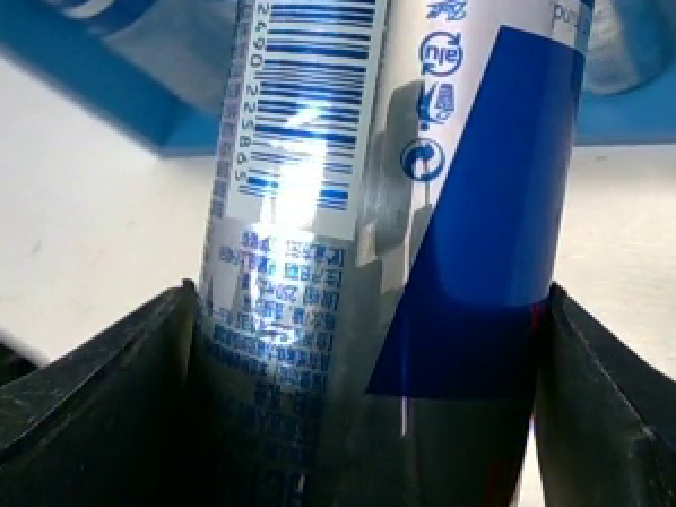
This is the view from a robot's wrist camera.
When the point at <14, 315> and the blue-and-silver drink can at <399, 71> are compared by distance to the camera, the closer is the blue-and-silver drink can at <399, 71>.
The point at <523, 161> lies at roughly 0.116 m from the camera.
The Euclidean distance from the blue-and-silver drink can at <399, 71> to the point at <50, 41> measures 0.410 m.
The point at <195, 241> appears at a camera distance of 0.532 m.
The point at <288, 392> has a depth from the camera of 0.115 m.
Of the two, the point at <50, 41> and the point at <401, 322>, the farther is the point at <50, 41>.
